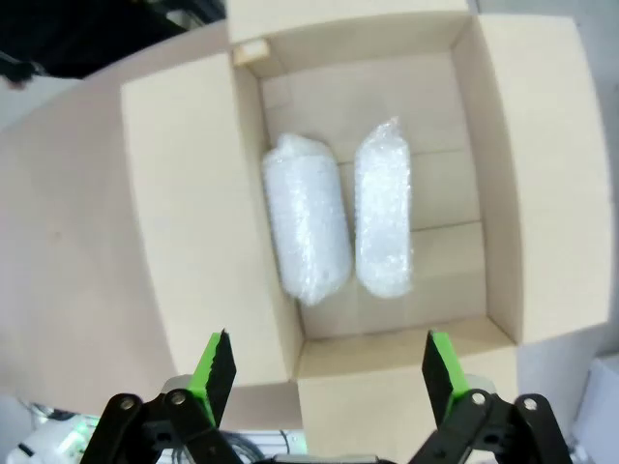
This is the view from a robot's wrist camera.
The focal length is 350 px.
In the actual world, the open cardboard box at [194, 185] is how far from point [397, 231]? ~20.2 cm
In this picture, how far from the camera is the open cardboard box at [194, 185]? ~32.1 cm
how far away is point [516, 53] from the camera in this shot ~26.8 cm
